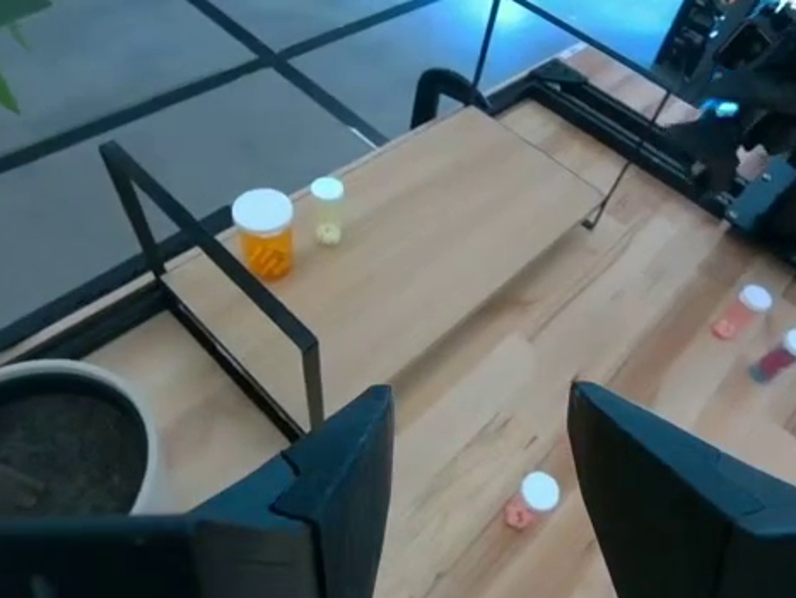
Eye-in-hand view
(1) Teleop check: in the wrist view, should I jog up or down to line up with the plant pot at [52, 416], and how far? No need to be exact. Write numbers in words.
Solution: down: four inches
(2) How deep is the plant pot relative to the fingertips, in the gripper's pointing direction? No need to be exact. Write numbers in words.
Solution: seven inches
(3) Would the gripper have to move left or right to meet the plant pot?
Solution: left
